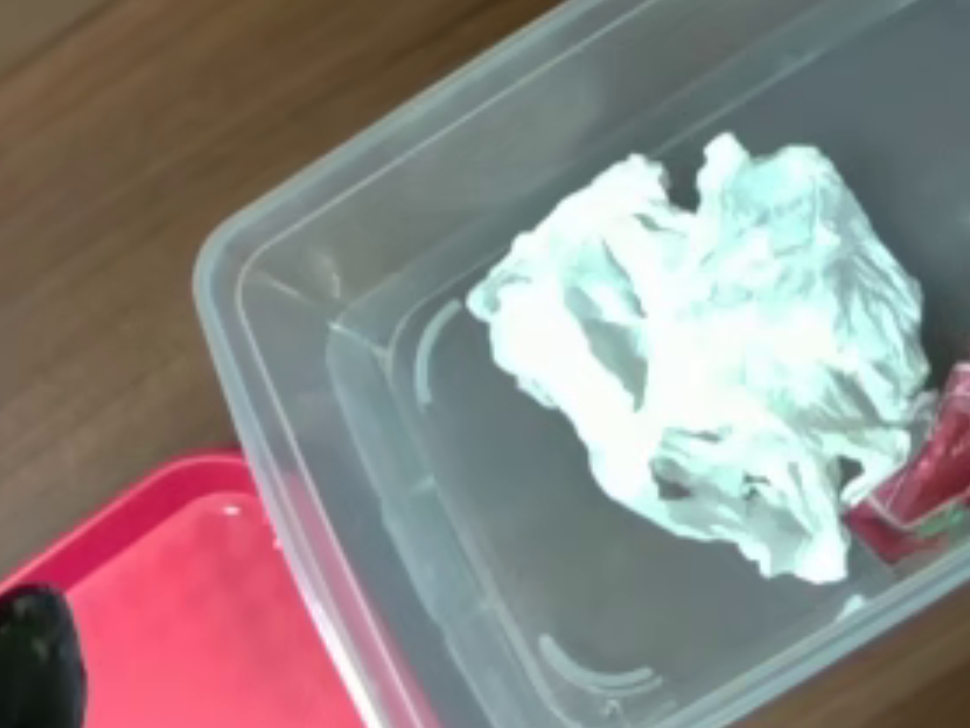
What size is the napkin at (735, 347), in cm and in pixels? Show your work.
True size ≈ 13.4 cm
Edges: (595, 179), (859, 497)
Apparent size = √((859 - 595)² + (497 - 179)²) = 413 px
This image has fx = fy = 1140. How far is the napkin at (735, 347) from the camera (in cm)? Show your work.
Distance from the camera = focal length × true size / apparent size = 1140 × 13.4 / 413 = 37.0 cm
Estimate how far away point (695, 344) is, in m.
0.359
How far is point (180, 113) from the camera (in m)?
0.473
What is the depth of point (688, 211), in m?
0.398
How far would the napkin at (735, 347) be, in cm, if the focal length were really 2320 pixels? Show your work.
Distance from the camera = focal length × true size / apparent size = 2320 × 13.4 / 413 = 75.3 cm
